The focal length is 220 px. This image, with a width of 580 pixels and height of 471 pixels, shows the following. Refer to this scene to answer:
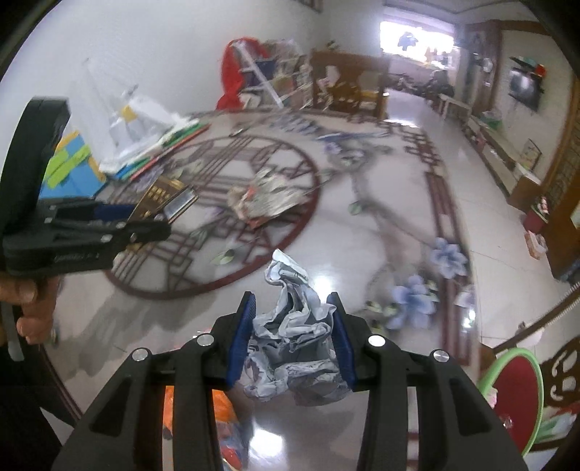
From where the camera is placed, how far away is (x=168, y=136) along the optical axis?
1.520 ft

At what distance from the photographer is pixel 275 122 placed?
21.31 inches

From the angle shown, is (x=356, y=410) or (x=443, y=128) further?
(x=443, y=128)

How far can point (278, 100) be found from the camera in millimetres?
973

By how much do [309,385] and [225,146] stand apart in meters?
0.50

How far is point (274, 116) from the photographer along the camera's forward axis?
573 millimetres

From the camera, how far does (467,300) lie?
0.20m

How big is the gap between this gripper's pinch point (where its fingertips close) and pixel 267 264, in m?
0.13

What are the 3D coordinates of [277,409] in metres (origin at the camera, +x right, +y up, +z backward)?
(-0.011, -0.142, -0.153)

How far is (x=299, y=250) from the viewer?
0.26 m

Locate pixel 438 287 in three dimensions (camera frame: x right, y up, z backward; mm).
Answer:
(172, -50, -214)

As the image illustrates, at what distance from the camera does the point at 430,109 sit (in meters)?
3.22

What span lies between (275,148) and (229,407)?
1.446 feet

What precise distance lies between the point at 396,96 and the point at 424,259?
5005 millimetres

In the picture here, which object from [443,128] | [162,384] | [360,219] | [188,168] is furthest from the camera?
[443,128]

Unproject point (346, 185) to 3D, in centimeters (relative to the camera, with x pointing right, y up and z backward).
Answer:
(8.9, 9.3, -33.8)

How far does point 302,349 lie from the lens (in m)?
0.09

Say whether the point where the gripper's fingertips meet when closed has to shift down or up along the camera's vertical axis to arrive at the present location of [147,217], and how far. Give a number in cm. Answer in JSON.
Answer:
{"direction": "up", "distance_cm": 6.0}

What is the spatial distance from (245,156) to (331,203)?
0.22m

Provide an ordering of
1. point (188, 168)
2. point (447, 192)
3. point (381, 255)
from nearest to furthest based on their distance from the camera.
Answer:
point (381, 255), point (447, 192), point (188, 168)

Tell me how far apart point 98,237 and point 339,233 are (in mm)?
251

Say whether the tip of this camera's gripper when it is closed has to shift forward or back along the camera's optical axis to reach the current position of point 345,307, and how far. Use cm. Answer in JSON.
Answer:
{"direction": "forward", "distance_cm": 8.4}

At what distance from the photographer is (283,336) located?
89mm

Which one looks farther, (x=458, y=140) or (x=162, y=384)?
(x=458, y=140)

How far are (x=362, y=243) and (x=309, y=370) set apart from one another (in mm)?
200

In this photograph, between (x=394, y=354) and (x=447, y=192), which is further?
(x=447, y=192)

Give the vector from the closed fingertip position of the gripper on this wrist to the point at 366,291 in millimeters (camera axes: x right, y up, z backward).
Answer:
(79, -14, -92)
